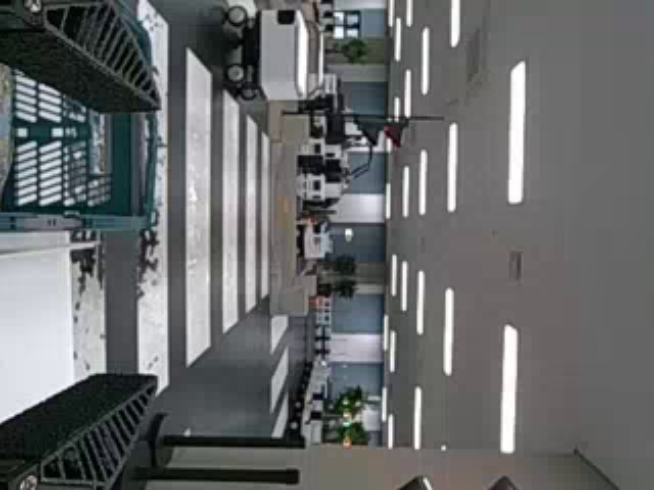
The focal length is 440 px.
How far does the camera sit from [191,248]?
10.509 feet

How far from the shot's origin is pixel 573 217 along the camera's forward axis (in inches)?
119.96

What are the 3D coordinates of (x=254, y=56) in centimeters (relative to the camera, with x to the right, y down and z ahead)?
(-66.8, -174.5, 406.2)

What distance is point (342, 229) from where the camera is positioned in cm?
1343.0

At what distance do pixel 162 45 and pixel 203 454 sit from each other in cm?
257.5

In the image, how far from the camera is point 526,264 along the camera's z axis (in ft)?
12.501

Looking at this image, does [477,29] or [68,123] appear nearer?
[68,123]

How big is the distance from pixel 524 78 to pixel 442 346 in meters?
4.179

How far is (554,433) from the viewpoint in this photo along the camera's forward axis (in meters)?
3.241

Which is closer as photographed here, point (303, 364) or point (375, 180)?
point (303, 364)

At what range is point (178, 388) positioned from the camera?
9.856ft

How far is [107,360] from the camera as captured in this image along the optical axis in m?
2.081

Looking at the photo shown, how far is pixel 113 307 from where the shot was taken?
214.2cm

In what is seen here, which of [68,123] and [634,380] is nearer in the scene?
[68,123]

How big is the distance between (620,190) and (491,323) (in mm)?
2456

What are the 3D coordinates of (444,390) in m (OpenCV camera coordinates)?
(1.762, 2.194, 6.645)

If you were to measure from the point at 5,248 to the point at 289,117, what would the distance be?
630.5cm
